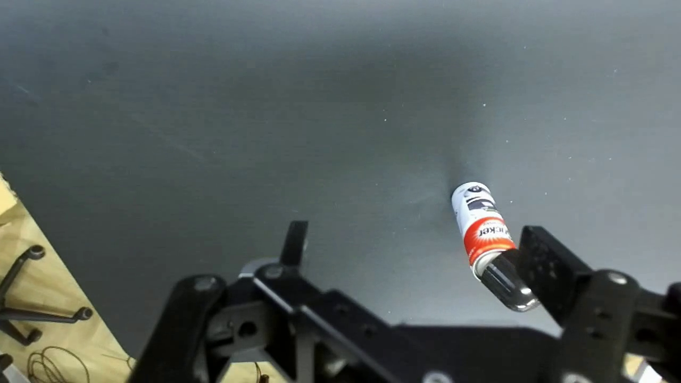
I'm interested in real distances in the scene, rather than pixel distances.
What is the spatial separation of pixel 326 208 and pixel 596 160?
1.209 ft

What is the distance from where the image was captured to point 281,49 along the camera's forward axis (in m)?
0.463

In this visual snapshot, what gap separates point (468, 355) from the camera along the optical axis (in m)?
0.086

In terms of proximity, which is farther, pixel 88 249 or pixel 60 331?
pixel 60 331

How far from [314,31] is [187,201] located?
1.049ft

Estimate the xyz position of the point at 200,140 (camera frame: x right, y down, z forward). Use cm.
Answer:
(-19.7, -7.3, 53.5)

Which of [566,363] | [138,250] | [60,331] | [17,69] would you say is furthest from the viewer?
[60,331]

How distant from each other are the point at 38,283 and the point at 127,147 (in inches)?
74.23

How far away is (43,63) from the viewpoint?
1.618ft

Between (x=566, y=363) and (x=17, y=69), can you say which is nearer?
(x=566, y=363)

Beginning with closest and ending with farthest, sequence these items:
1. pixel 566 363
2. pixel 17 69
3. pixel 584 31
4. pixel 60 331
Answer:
1. pixel 566 363
2. pixel 584 31
3. pixel 17 69
4. pixel 60 331

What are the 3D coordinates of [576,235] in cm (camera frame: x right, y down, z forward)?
(34.3, 6.2, 57.7)

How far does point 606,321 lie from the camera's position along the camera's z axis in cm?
8.9

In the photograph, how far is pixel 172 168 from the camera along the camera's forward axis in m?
0.563

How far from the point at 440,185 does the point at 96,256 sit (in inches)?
23.03

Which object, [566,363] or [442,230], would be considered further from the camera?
[442,230]

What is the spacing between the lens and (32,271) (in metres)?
1.874

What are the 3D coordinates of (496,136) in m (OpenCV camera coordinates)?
(0.196, -0.073, 0.503)

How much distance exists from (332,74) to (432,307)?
434 mm

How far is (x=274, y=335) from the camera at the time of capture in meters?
0.117

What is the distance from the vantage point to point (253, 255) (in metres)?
0.644

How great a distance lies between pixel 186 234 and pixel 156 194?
8.0 cm

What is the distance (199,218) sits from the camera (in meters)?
0.610
